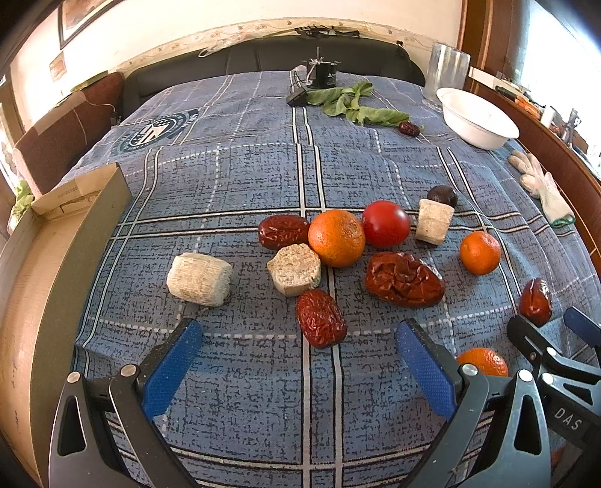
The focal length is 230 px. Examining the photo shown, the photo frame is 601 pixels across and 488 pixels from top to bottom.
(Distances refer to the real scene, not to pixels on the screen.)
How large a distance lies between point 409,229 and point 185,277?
13.0 cm

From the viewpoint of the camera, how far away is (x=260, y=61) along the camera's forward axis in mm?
873

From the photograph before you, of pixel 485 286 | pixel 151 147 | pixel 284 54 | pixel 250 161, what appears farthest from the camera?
pixel 284 54

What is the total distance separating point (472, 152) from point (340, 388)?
11.67 inches

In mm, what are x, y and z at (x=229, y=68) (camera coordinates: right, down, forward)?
(-370, -973, 894)

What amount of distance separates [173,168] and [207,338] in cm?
16.2

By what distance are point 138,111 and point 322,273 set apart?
54.5 cm

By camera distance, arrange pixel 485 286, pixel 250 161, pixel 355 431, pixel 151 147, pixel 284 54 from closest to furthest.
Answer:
pixel 355 431 → pixel 485 286 → pixel 250 161 → pixel 151 147 → pixel 284 54

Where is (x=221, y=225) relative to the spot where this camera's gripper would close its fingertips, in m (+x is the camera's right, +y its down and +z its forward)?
(-0.054, -0.053, 0.023)

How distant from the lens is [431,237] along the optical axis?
130 mm

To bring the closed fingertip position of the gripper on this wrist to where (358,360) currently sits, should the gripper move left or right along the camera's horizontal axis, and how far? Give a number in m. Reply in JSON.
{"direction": "right", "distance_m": 0.029}

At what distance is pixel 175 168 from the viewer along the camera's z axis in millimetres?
184

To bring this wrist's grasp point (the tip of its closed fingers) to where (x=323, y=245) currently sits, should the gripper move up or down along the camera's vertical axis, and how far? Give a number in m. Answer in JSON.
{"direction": "up", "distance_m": 0.039}

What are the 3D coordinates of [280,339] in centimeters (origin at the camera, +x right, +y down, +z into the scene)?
(-0.9, 4.4, 10.9)

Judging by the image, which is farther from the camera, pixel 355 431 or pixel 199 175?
pixel 199 175

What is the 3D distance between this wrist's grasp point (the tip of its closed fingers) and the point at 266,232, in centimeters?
5.0

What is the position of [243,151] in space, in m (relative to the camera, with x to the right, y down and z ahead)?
(-0.047, -0.086, 0.179)

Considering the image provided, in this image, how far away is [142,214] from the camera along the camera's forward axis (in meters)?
0.16

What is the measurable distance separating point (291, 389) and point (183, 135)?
308 millimetres

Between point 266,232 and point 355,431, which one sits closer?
point 355,431

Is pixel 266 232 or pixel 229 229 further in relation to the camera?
pixel 229 229

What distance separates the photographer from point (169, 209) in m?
0.17

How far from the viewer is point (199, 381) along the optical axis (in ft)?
0.31

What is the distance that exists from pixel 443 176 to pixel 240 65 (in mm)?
1223

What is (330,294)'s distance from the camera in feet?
0.41

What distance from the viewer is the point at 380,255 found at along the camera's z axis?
0.366 feet

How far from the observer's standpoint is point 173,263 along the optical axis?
0.11m
